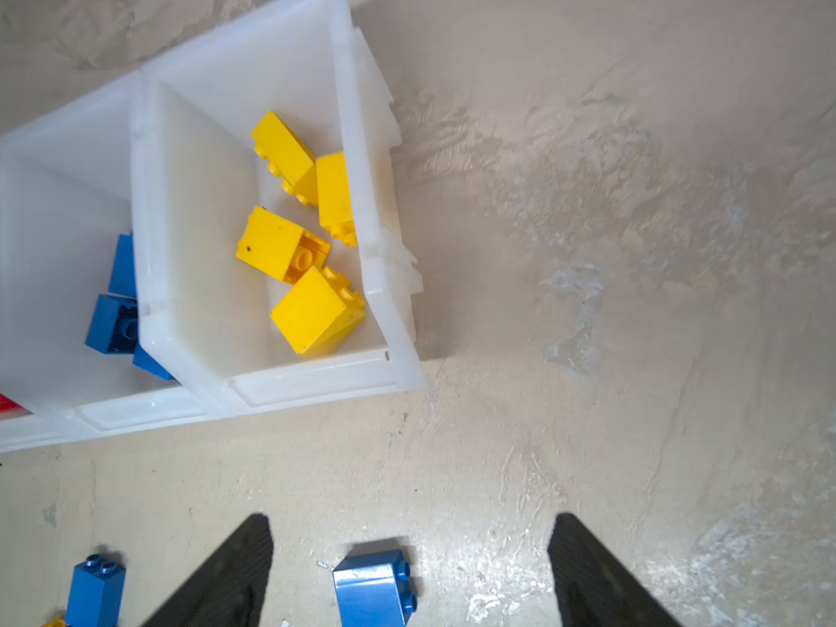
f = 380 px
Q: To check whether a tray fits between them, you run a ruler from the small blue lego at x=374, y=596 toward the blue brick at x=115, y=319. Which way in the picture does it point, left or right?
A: Left.
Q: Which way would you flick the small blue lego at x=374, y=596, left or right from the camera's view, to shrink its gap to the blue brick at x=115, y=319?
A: Left.
